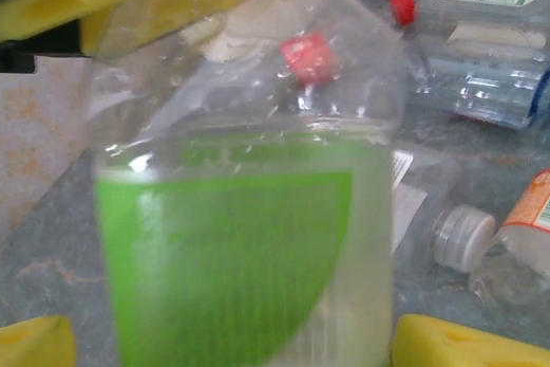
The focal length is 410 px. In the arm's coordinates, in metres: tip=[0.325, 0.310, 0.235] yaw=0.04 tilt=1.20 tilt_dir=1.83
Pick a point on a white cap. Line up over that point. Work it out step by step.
White cap: pixel (466, 231)
Going straight down, the gripper lands at: (233, 335)
Offset right in the picture ≈ 0.064 m
Offset up in the picture ≈ 0.100 m
Picture right, in the arm's axes = (cos(yaw), sin(yaw)) = (cos(0.04), sin(0.04)) = (0.999, 0.040)
Picture up, in the arm's axes = (-sin(yaw), cos(yaw)) = (-0.040, 0.999)
Move = offset right × picture right + offset up × picture up = 0.064 × (0.999, 0.040) + 0.100 × (-0.040, 0.999) = (0.060, 0.102) m
New position = tip + move = (0.325, 0.310) + (0.060, 0.102) = (0.385, 0.412) m
Distance to move = √(0.060² + 0.102²) = 0.118 m
Lined up before the move (within 0.02 m)? 0.118 ≥ 0.02, so no
